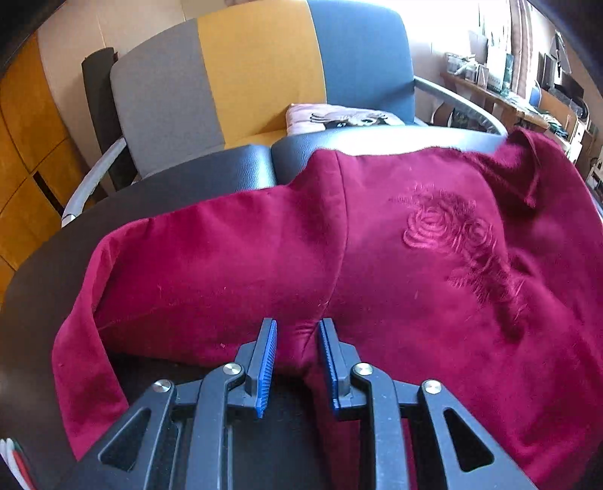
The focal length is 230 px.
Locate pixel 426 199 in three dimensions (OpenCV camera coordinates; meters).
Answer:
(0.094, -0.044, 0.146)

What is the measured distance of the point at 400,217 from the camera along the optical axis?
0.141 m

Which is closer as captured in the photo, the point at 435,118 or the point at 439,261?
the point at 439,261

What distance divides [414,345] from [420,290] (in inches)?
1.23

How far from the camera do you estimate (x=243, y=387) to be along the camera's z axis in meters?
0.070

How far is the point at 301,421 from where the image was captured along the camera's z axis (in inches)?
4.23

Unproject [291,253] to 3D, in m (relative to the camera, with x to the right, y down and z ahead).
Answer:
(-0.004, -0.005, 0.140)

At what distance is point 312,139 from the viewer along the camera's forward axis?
10.79 inches

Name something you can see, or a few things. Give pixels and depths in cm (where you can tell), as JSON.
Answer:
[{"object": "black padded table", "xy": [45, 271]}, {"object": "dark red sweater", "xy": [415, 271], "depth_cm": 12.2}, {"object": "printed cushion", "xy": [339, 117], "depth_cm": 60.4}]

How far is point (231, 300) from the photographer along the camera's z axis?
0.422ft

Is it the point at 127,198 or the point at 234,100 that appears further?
the point at 234,100

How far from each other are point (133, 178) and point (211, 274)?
0.945 m

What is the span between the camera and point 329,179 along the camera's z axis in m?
0.161

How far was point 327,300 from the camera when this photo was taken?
0.411 ft

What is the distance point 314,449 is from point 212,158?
13.03 inches

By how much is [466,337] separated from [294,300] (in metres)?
0.103

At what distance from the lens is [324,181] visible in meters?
0.160

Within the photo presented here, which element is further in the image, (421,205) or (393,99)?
(393,99)
